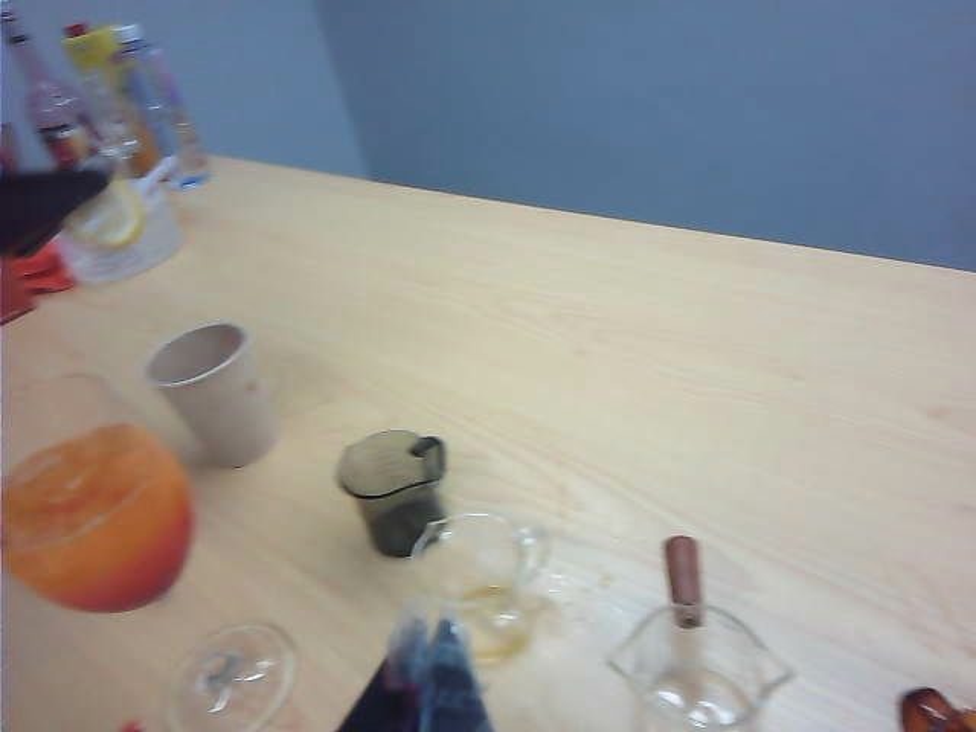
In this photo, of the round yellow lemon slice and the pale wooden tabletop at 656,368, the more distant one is the pale wooden tabletop.
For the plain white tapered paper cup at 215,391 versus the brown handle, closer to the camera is the brown handle.
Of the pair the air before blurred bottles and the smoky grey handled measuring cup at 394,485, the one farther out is the air before blurred bottles.
